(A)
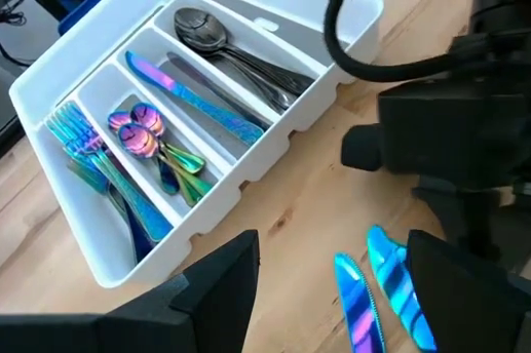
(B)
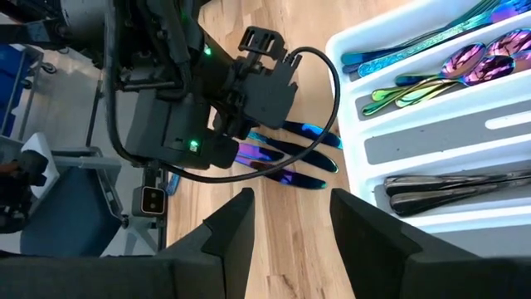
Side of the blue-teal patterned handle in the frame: right.
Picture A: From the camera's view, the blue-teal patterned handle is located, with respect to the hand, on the left.
